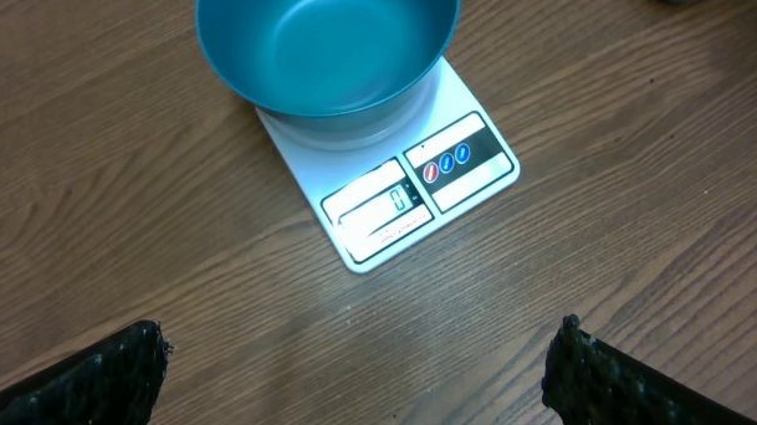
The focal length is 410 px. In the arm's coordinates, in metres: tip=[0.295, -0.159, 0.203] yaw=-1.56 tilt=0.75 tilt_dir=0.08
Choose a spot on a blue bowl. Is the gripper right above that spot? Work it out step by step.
Blue bowl: pixel (320, 45)
Going straight down, the gripper lands at: (376, 330)
Error right in the image ≈ -0.044 m
Error up in the image ≈ 0.212 m
Image right, in the arm's axes = (cos(yaw), sin(yaw)) = (cos(-1.56), sin(-1.56)) = (0.011, -1.000)
Image up, in the arm's axes = (-sin(yaw), cos(yaw)) = (1.000, 0.011)
Move = error right · image right + error up · image up = -0.044 · (0.011, -1.000) + 0.212 · (1.000, 0.011) = (0.212, 0.046) m
Goal = tip + move = (0.295, -0.159) + (0.212, 0.046) = (0.507, -0.113) m
Distance to move = √(0.212² + 0.046²) = 0.217 m
Lined up (within 0.02 m)? 0.217 ≥ 0.02, so no
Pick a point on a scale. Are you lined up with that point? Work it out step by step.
Scale: pixel (392, 175)
Going straight down, the gripper lands at: (376, 330)
Error right in the image ≈ 0.012 m
Error up in the image ≈ 0.112 m
Image right, in the arm's axes = (cos(yaw), sin(yaw)) = (cos(-1.56), sin(-1.56)) = (0.011, -1.000)
Image up, in the arm's axes = (-sin(yaw), cos(yaw)) = (1.000, 0.011)
Move = error right · image right + error up · image up = 0.012 · (0.011, -1.000) + 0.112 · (1.000, 0.011) = (0.112, -0.011) m
Goal = tip + move = (0.295, -0.159) + (0.112, -0.011) = (0.407, -0.170) m
Distance to move = √(0.112² + (-0.011)²) = 0.113 m
Lined up (within 0.02 m)? 0.113 ≥ 0.02, so no
